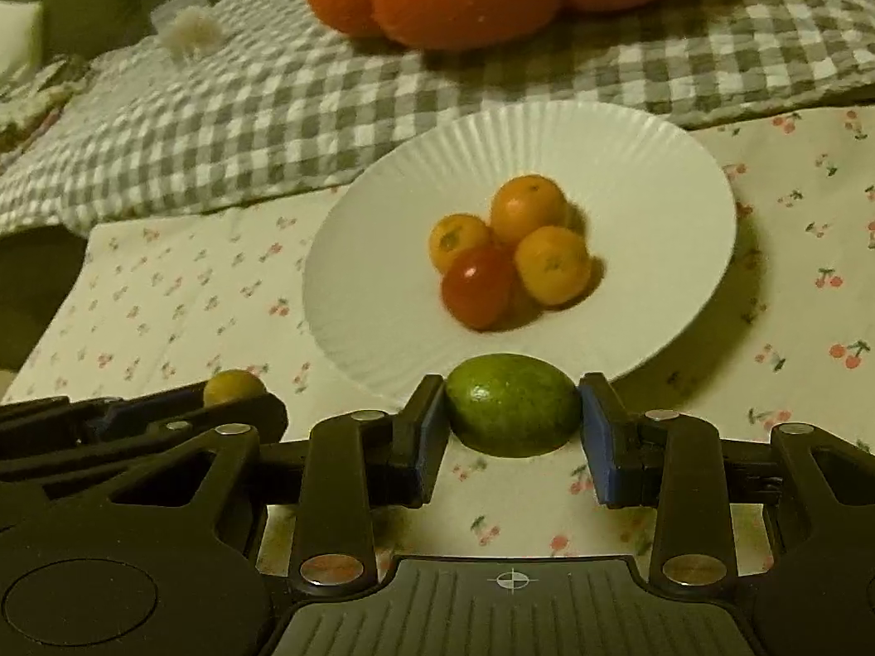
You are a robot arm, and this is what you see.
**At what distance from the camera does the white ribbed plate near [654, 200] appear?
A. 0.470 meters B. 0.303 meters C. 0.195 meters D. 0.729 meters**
B. 0.303 meters

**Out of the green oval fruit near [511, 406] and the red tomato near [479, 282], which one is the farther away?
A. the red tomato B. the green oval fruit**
A. the red tomato

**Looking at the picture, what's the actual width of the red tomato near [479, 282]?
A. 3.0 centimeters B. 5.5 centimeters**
A. 3.0 centimeters

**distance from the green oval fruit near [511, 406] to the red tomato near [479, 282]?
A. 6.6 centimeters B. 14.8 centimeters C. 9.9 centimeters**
B. 14.8 centimeters

